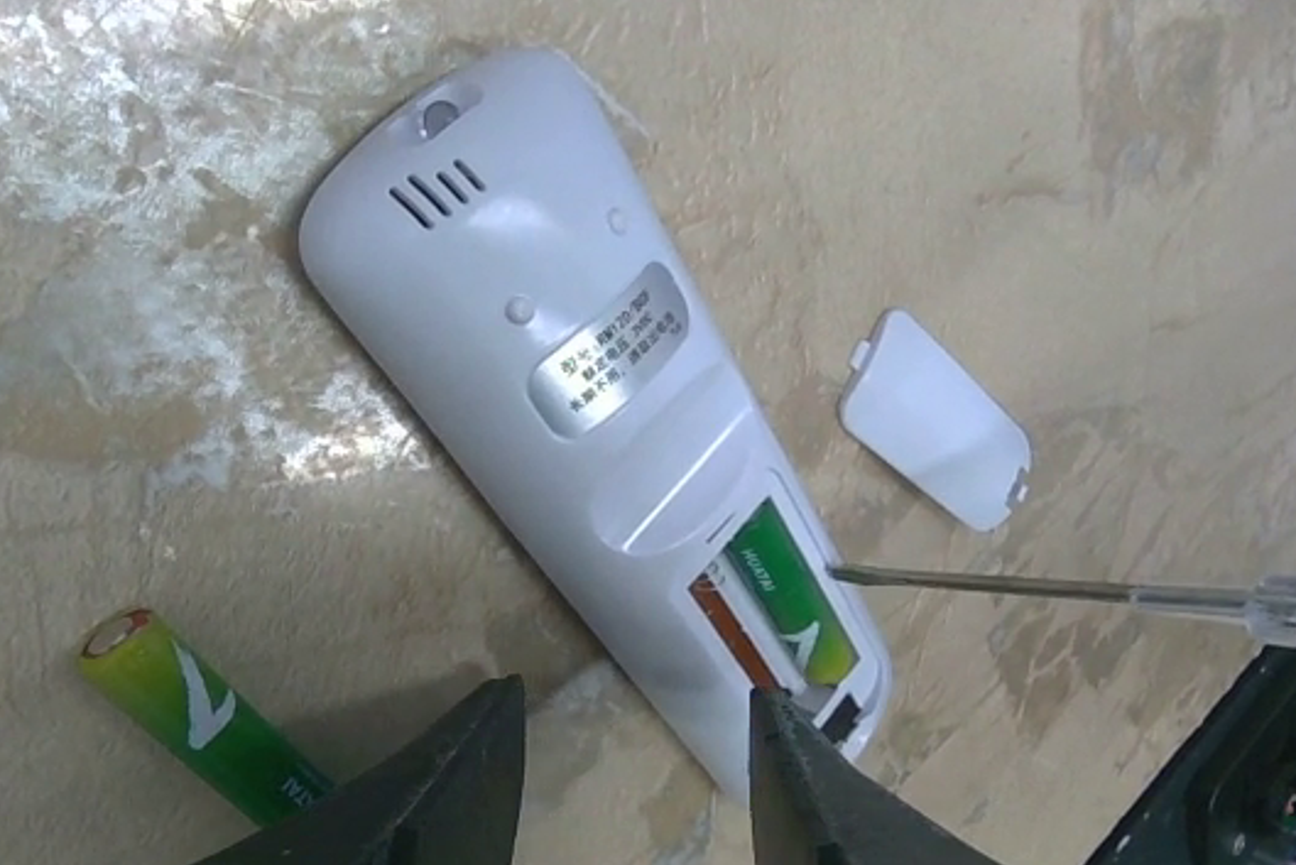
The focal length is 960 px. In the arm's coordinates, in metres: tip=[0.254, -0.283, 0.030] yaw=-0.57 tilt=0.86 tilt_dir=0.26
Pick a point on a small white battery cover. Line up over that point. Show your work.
Small white battery cover: at (912, 405)
Where the gripper would land: (565, 670)
Offset right in the picture: about 0.083 m
Offset up in the picture: about 0.040 m
Picture right, in the arm's axes = (cos(yaw), sin(yaw)) = (cos(-0.57), sin(-0.57)) = (0.842, -0.540)
Picture up, in the arm's axes = (-sin(yaw), cos(yaw)) = (0.540, 0.842)
Move = offset right * picture right + offset up * picture up = 0.083 * (0.842, -0.540) + 0.040 * (0.540, 0.842) = (0.091, -0.011) m
Goal = tip + move = (0.254, -0.283) + (0.091, -0.011) = (0.345, -0.294) m
Distance to move = sqrt(0.091^2 + (-0.011)^2) = 0.092 m
Lined up to begin with (within 0.02 m)? 0.092 >= 0.02, so no
